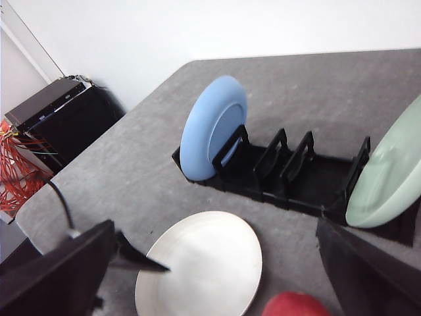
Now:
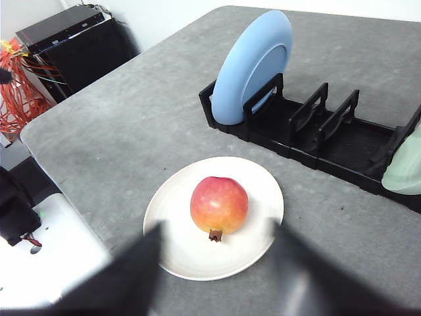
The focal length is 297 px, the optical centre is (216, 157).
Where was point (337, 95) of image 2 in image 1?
[300, 133]
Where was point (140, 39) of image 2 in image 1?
[122, 99]
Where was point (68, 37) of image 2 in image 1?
[54, 110]
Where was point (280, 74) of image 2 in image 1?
[242, 126]
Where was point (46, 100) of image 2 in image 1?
[42, 171]
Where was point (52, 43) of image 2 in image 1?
[40, 118]
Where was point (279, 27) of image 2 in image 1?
[230, 90]
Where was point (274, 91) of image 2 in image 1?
[241, 140]
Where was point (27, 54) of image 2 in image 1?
[17, 133]
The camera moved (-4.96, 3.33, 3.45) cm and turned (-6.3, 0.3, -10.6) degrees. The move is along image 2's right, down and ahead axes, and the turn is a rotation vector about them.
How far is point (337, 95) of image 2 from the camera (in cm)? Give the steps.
Match in image 1: (300, 133)
Lens distortion: small
Corrected for the turn = (300, 133) rotated by (6.3, -0.3, 10.6) degrees = (305, 116)
Shift in x = 305 - 337 = -32 px
Pixels from centre = 305 - 216 = 89 px
Depth = (focal length · move right - pixels from centre · move ahead) / shift = (297 · (-4.96) - 89 · 3.45) / (-32) = (-1473.12 - 307.05) / (-32) = -1780.17 / (-32) = 55.6 cm
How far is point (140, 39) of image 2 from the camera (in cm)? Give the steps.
Match in image 1: (122, 99)
Lens distortion: small
Corrected for the turn = (122, 99) rotated by (6.3, -0.3, 10.6) degrees = (133, 47)
Shift in y = 47 - 39 = 8 px, too small to triangulate
Depth by eye ≈ 164.5 cm
